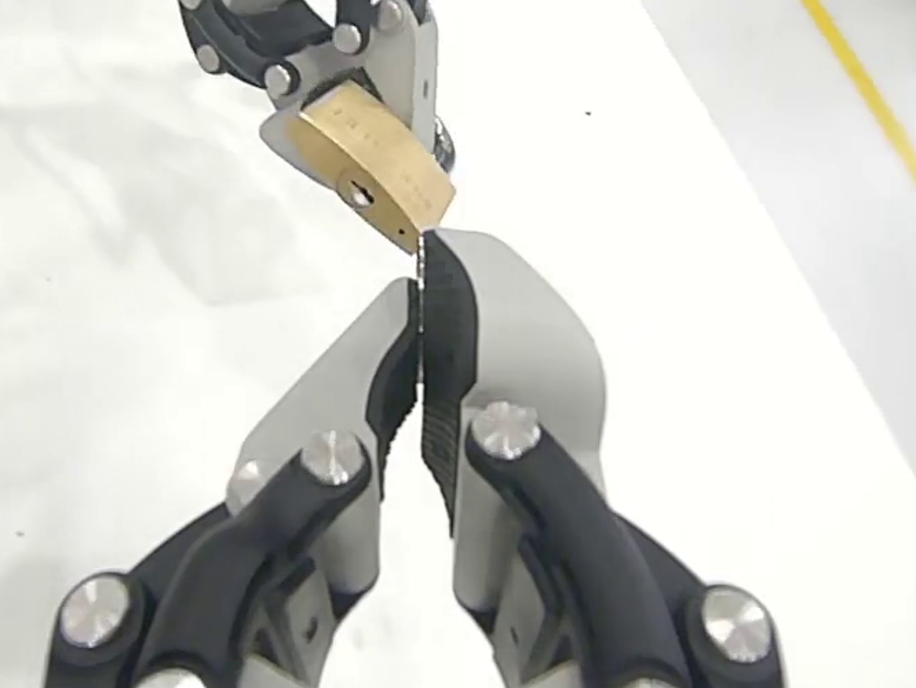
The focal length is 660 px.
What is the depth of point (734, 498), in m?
0.36
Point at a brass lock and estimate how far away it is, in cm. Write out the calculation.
Position in the image: (379, 163)
Edges: (306, 105), (443, 218)
Apparent size = sqrt((443 - 306)**2 + (218 - 105)**2) = 178 px
Actual size ~ 4.9 cm
Distance from the camera = focal length * actual size / apparent size = 660 * 4.9 / 178 = 18.2 cm
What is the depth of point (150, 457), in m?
0.29
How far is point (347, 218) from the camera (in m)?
0.35
